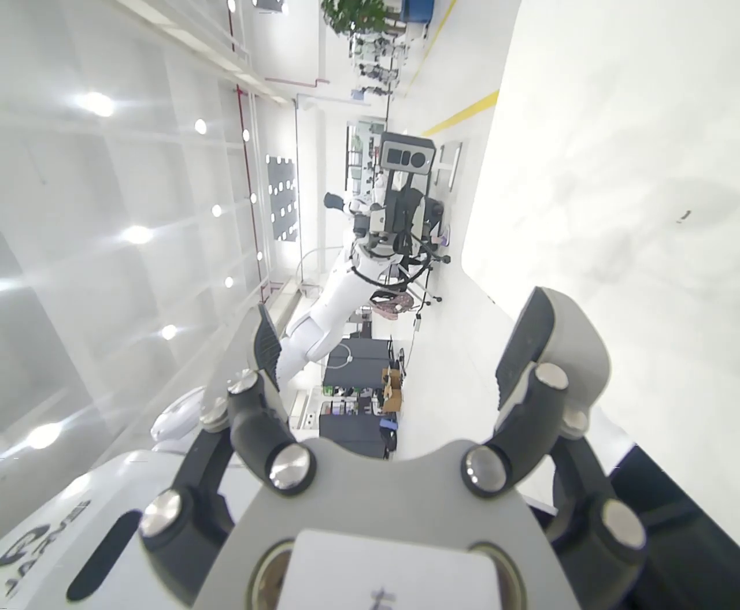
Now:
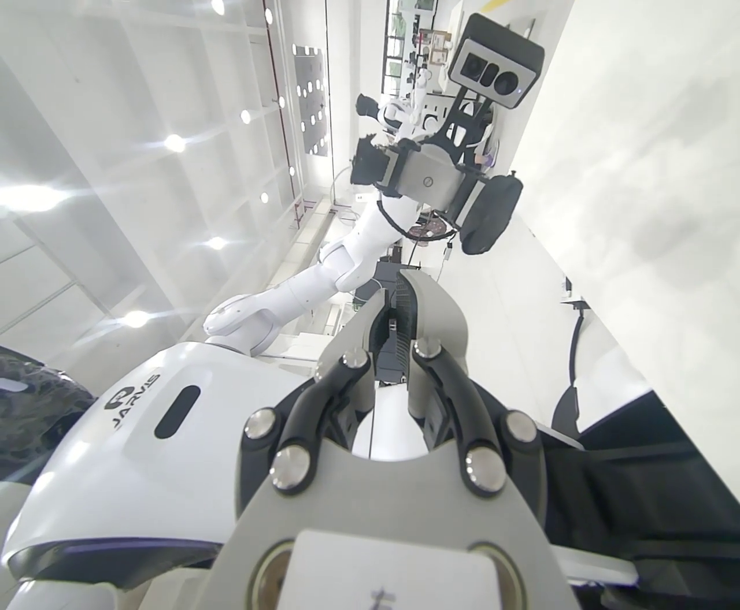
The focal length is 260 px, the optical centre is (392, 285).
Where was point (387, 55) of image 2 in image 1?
[349, 164]
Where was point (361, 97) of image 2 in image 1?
[328, 194]
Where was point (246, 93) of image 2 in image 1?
[219, 192]
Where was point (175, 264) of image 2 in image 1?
[112, 360]
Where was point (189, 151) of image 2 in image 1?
[153, 242]
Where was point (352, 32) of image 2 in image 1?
[319, 148]
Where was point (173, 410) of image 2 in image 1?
[100, 554]
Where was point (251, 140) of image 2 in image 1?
[220, 230]
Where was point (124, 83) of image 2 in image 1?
[94, 184]
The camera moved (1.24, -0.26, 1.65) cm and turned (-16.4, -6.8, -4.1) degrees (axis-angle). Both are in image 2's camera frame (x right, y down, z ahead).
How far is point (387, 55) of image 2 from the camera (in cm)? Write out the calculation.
Match in image 1: (349, 164)
Lens distortion: small
Without the rotation = (349, 164) rotated by (16.4, 6.8, 4.1) degrees = (388, 56)
Shift in x = 388 - 387 = 1 px, too small to triangulate
Estimated depth ≈ 565.8 cm
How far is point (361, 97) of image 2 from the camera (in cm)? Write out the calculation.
Match in image 1: (328, 194)
Lens distortion: small
Without the rotation = (328, 194) rotated by (16.4, 6.8, 4.1) degrees = (363, 98)
Shift in x = 363 - 361 = 2 px, too small to triangulate
Estimated depth ≈ 255.7 cm
